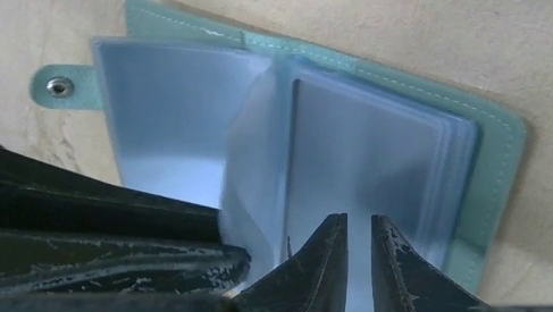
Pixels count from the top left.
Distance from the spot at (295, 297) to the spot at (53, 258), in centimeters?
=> roughly 6.4 cm
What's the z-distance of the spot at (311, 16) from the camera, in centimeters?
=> roughly 16.5 cm
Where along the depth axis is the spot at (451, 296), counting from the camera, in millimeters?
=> roughly 80 mm
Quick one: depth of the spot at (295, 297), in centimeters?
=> roughly 8.2 cm
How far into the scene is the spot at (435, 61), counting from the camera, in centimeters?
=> roughly 14.1 cm
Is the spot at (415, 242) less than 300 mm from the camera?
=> yes
